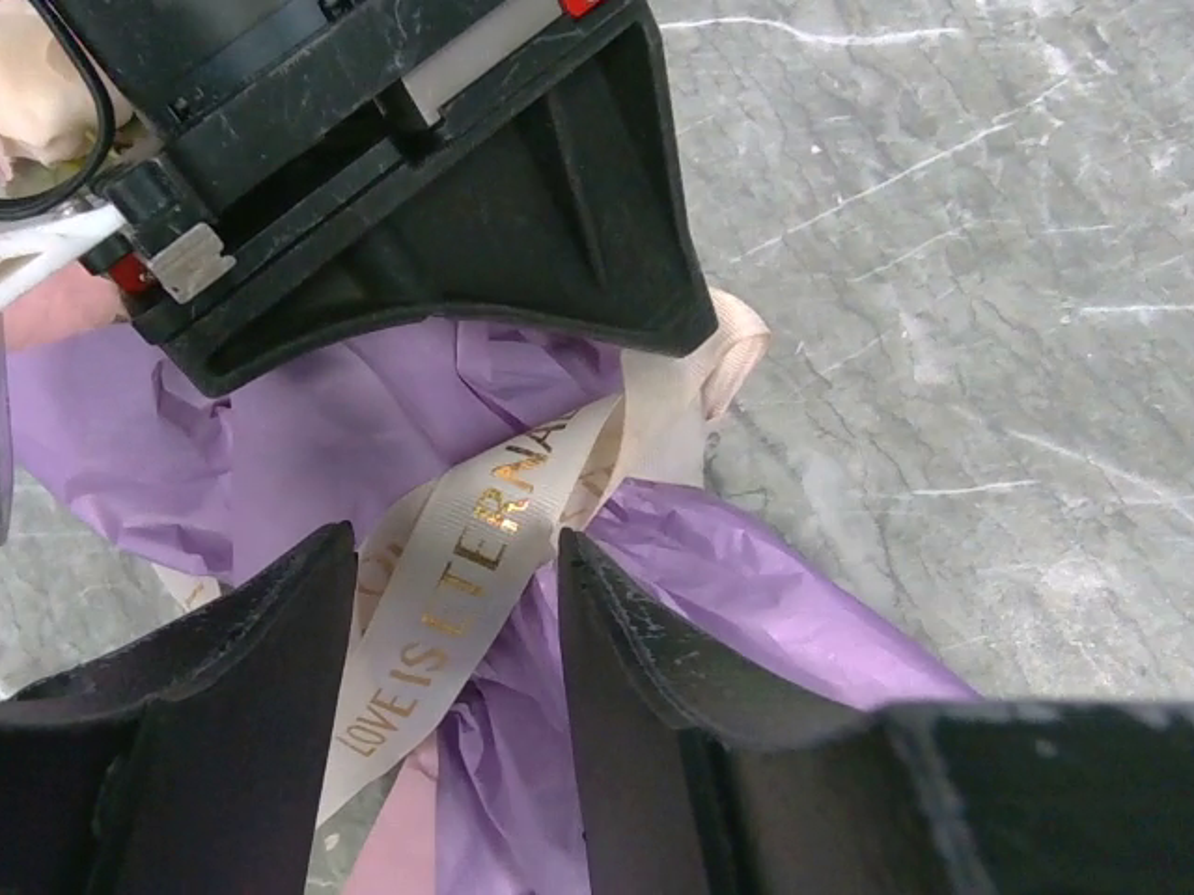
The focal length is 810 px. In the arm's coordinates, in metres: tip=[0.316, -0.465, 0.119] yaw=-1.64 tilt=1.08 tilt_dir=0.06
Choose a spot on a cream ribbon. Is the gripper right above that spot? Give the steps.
Cream ribbon: at (458, 545)
Going straight down, the gripper lands at: (469, 550)
Offset right in the image ≈ -0.002 m
Offset up in the image ≈ 0.001 m
Image right, in the arm's axes = (cos(yaw), sin(yaw)) = (cos(-1.64), sin(-1.64)) = (-0.069, -0.998)
Image up, in the arm's axes = (-sin(yaw), cos(yaw)) = (0.998, -0.069)
Move = offset right × image right + offset up × image up = -0.002 × (-0.069, -0.998) + 0.001 × (0.998, -0.069) = (0.001, 0.002) m
New position = tip + move = (0.316, -0.465) + (0.001, 0.002) = (0.317, -0.463) m
Distance to move = √(0.001² + 0.002²) = 0.002 m
Lined up (within 0.02 m)? 0.002 < 0.02, so yes
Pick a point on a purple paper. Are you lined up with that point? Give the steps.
Purple paper: at (200, 476)
Going straight down, the gripper lands at: (469, 550)
Offset right in the image ≈ -0.092 m
Offset up in the image ≈ 0.024 m
Image right, in the arm's axes = (cos(yaw), sin(yaw)) = (cos(-1.64), sin(-1.64)) = (-0.069, -0.998)
Image up, in the arm's axes = (-sin(yaw), cos(yaw)) = (0.998, -0.069)
Move = offset right × image right + offset up × image up = -0.092 × (-0.069, -0.998) + 0.024 × (0.998, -0.069) = (0.030, 0.090) m
New position = tip + move = (0.316, -0.465) + (0.030, 0.090) = (0.346, -0.375) m
Distance to move = √(0.030² + 0.090²) = 0.095 m
Lined up (within 0.02 m)? 0.095 ≥ 0.02, so no
